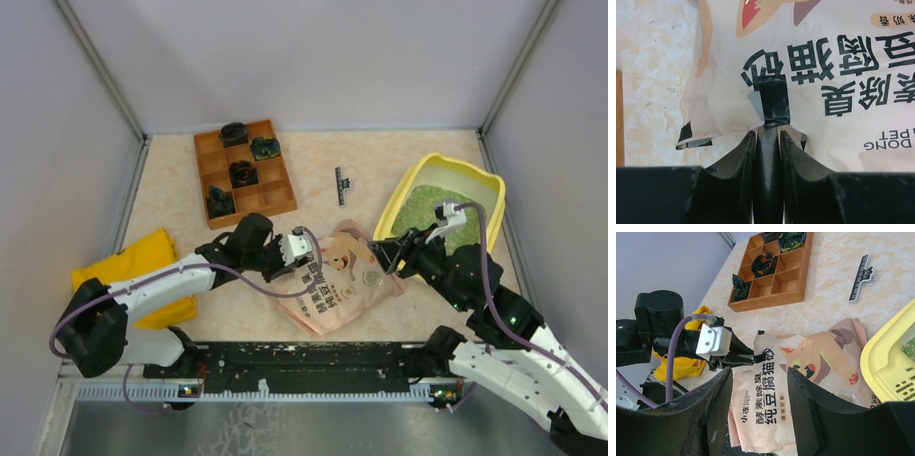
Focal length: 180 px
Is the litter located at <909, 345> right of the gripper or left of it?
Right
